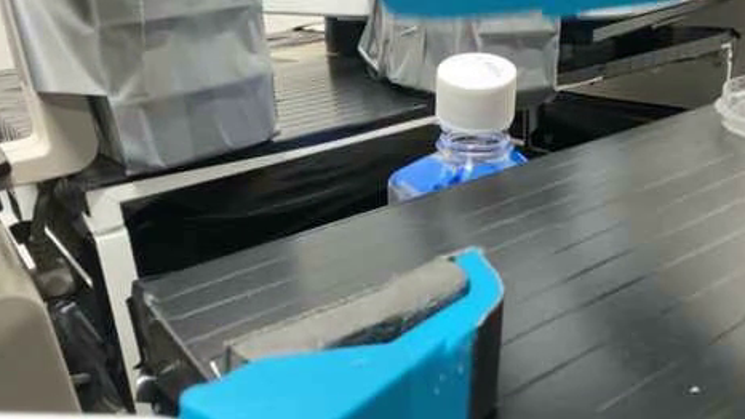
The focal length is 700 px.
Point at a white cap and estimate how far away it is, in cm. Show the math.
Pixel: (474, 80)
Opposite edges: (437, 92), (515, 92)
Size in the image = 515 - 437 = 78 px
Physical size ≈ 3.9 cm
Distance from the camera = focal length * physical size / size in the image = 700 * 3.9 / 78 = 35.0 cm
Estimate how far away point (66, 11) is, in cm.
31.7
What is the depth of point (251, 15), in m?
0.361
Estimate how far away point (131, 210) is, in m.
0.355
